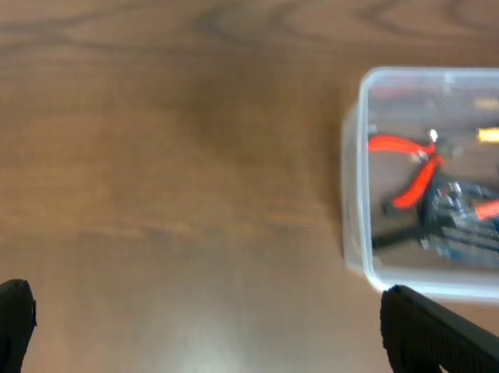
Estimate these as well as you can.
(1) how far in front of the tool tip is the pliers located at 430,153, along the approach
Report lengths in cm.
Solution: Approximately 28.2 centimetres.
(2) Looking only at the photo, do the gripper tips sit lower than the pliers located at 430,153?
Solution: Yes.
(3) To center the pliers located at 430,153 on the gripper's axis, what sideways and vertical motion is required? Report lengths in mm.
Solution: Right: 238 millimetres, down: 72 millimetres.
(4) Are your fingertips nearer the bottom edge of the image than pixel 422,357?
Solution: No.
